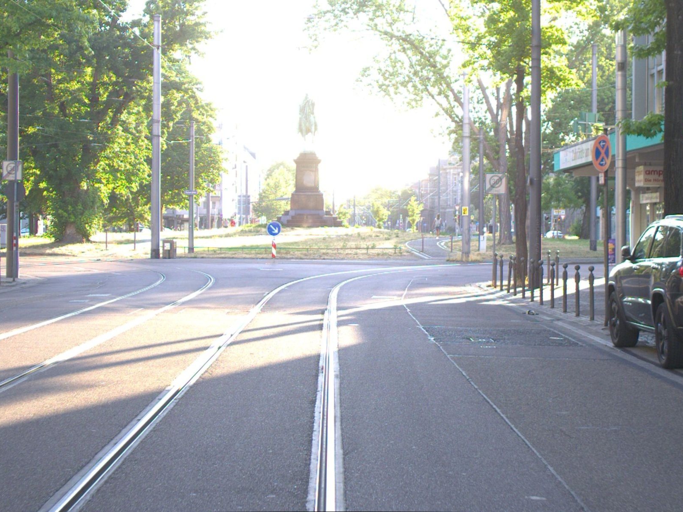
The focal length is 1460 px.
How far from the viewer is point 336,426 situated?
38.9 feet

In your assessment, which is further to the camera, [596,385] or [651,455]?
[596,385]

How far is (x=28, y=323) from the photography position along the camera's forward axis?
23.1 m

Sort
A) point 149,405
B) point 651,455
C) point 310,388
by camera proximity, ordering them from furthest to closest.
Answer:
point 310,388 → point 149,405 → point 651,455

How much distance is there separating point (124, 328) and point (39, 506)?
14250 millimetres

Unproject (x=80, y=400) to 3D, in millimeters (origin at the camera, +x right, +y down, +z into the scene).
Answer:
(-2336, 1283, 13093)

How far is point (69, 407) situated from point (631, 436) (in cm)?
473

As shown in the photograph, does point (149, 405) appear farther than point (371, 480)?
Yes

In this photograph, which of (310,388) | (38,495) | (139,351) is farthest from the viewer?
(139,351)

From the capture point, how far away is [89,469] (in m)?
9.30

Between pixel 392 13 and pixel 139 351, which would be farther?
pixel 392 13

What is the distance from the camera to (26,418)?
11.8 meters

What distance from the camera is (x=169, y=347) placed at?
741 inches

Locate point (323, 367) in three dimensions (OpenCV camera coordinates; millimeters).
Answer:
(-198, 1243, 16491)

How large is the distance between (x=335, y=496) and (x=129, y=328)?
45.4 feet

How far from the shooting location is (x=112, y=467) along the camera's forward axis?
940cm

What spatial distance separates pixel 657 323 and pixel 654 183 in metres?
20.0

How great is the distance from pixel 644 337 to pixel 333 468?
35.1 ft

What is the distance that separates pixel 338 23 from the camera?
250 feet

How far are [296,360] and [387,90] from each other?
58.2 metres

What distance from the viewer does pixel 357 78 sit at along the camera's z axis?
252 ft

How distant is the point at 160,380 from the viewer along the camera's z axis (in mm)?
14764

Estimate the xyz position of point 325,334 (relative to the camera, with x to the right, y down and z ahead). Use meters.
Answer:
(-0.23, 1.15, 21.52)
